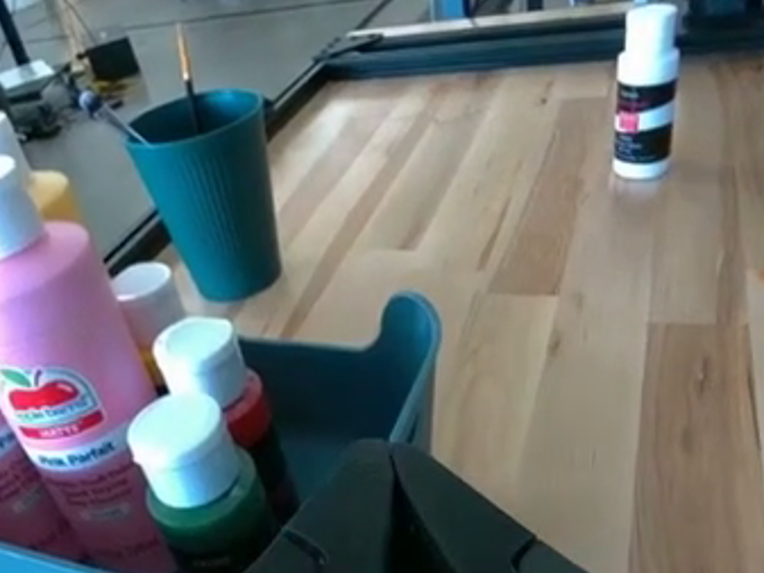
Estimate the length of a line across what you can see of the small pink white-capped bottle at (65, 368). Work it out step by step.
Actual size ≈ 4.5 cm
Edge pixels: (1, 407), (128, 331)
Size in pixels = √((128 - 1)² + (407 - 331)²) = 148 px
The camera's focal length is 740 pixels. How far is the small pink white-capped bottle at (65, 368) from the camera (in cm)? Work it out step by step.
Distance from the camera = focal length × actual size / size in pixels = 740 × 4.5 / 148 = 22.5 cm
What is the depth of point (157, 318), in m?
0.273
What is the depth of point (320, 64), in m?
0.756
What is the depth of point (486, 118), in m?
0.605
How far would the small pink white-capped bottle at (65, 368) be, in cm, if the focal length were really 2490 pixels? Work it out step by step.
Distance from the camera = focal length × actual size / size in pixels = 2490 × 4.5 / 148 = 75.7 cm
